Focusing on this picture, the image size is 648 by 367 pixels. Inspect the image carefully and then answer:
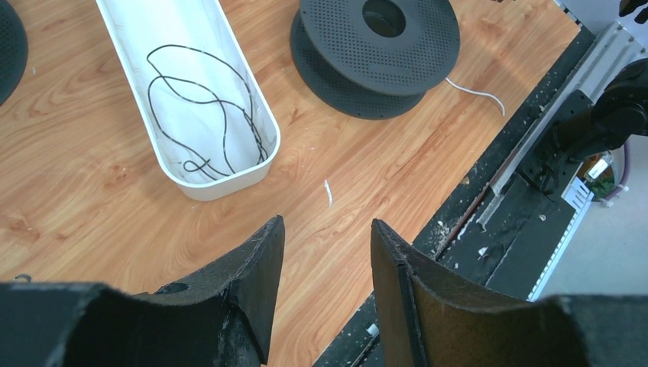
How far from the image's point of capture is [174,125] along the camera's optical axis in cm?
34.8

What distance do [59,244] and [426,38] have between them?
43.2cm

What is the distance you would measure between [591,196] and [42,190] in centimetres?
67.5

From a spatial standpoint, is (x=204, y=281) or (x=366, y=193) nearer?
(x=204, y=281)

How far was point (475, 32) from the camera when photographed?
0.502 metres

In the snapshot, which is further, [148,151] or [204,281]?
[148,151]

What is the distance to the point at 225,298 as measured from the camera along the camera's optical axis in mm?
66

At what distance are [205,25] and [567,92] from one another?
0.542 meters

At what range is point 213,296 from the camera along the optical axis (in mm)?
64

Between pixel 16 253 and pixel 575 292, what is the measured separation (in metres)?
0.617

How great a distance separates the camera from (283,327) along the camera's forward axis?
1.086 ft

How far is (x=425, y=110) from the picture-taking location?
1.449 ft

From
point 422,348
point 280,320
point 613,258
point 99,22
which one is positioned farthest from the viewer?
point 613,258

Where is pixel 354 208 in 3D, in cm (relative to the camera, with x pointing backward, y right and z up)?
(-38.2, 2.9, -2.5)

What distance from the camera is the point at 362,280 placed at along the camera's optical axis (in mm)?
364

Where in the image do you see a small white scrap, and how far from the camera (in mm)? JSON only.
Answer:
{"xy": [328, 190], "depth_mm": 378}

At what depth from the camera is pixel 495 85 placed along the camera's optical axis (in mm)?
486

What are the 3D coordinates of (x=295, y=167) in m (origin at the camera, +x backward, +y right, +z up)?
(-0.375, -0.039, 0.021)
